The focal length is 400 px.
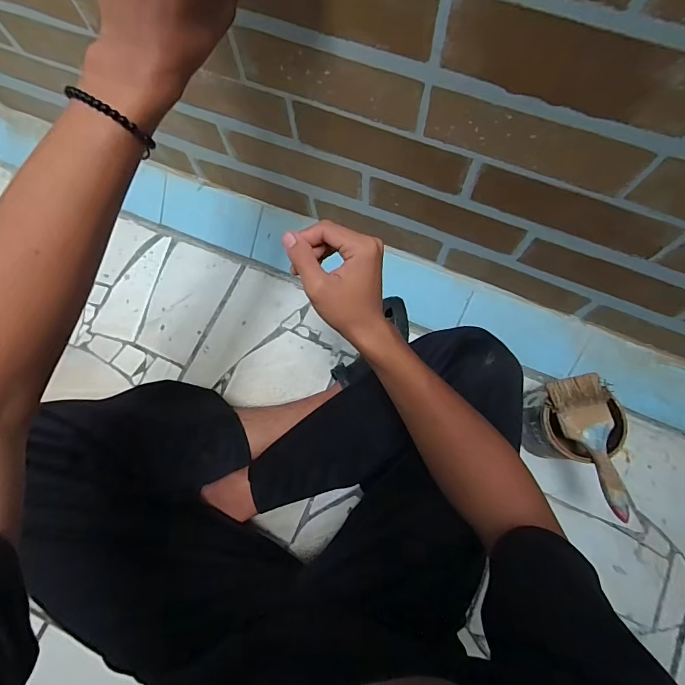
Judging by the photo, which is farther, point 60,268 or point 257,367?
point 257,367

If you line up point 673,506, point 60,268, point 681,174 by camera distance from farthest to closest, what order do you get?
point 673,506 → point 681,174 → point 60,268

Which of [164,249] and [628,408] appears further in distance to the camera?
[164,249]

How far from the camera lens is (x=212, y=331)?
75.5 cm

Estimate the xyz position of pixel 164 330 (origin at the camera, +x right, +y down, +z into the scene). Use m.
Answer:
(-0.334, -0.023, 0.760)

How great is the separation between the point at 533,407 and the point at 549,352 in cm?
13.2

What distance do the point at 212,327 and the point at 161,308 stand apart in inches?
4.31

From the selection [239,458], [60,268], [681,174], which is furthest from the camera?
[239,458]

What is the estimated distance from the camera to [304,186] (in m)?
0.650

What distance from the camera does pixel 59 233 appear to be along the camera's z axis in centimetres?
26.2

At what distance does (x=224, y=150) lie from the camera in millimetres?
638

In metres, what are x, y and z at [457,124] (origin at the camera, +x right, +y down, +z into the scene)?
(0.120, -0.228, 0.422)

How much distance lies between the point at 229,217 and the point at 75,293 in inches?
20.65

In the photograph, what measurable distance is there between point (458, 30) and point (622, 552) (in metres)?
0.753

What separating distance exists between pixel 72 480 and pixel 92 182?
0.354m

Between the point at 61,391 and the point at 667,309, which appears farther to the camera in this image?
the point at 61,391

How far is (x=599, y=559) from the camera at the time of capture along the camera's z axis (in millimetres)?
639

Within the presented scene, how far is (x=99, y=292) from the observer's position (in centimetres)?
78.1

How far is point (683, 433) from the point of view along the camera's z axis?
666mm

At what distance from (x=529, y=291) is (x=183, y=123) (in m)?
0.605

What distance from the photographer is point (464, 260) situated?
654 millimetres

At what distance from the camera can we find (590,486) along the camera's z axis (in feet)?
2.147

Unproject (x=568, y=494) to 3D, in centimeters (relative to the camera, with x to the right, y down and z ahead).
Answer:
(36.7, 24.6, 65.6)
